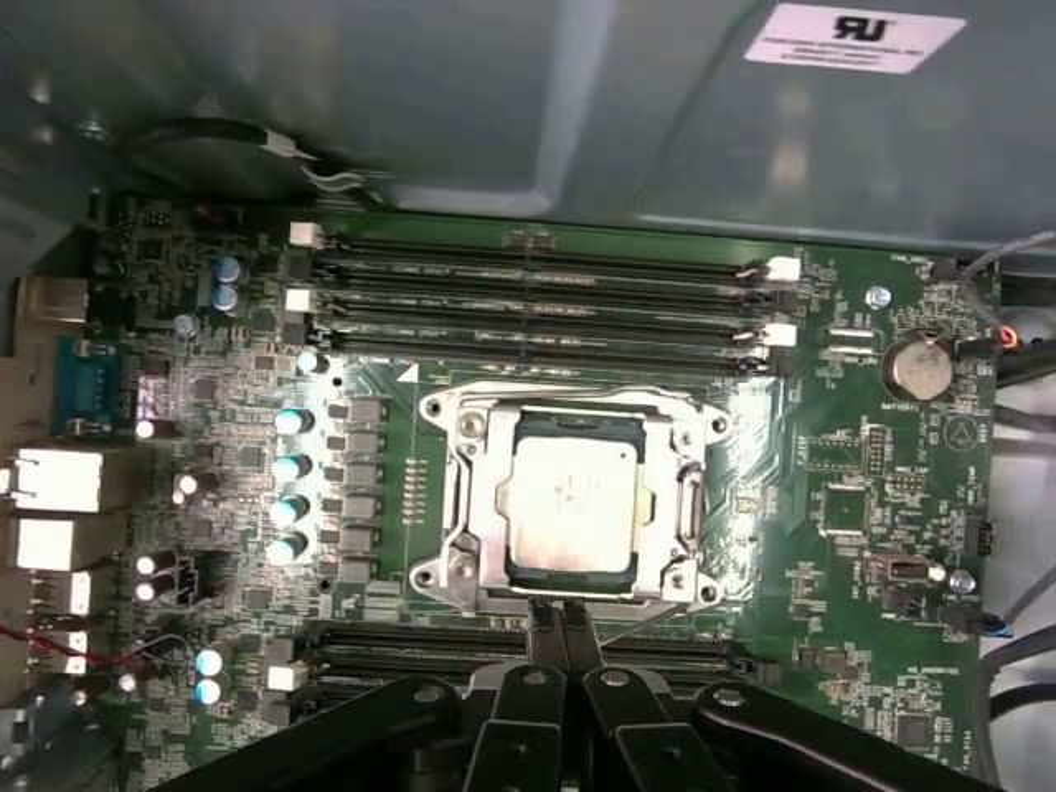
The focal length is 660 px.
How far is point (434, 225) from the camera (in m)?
0.217
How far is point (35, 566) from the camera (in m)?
0.185
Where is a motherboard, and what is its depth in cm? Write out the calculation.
Position in the image: (405, 424)
Opposite edges: (137, 492), (984, 512)
Size in pixels = sqrt((984 - 137)**2 + (512 - 492)**2) = 847 px
Actual size ~ 28.6 cm
Distance from the camera = focal length * actual size / size in pixels = 660 * 28.6 / 847 = 22.3 cm
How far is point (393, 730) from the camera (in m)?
0.094
